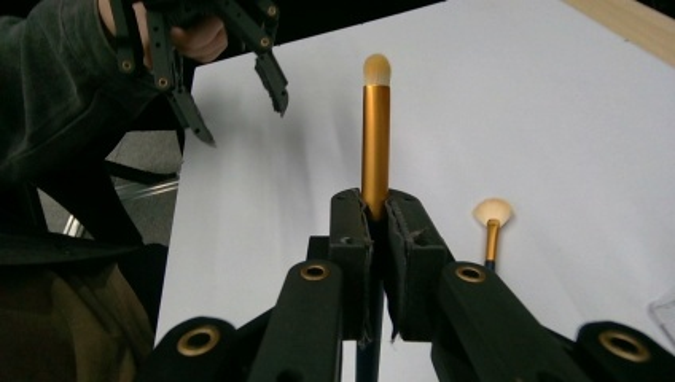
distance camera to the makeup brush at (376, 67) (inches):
4
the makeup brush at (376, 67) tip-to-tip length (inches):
2
